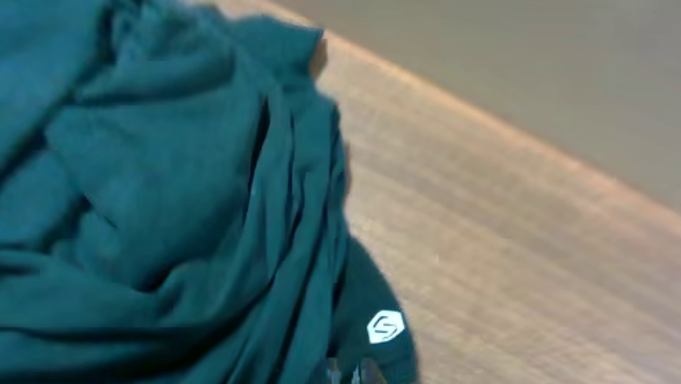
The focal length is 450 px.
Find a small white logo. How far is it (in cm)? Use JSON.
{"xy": [385, 326], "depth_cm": 23.2}
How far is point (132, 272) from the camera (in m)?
0.17
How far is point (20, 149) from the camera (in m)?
0.18
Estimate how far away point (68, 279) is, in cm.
15.9
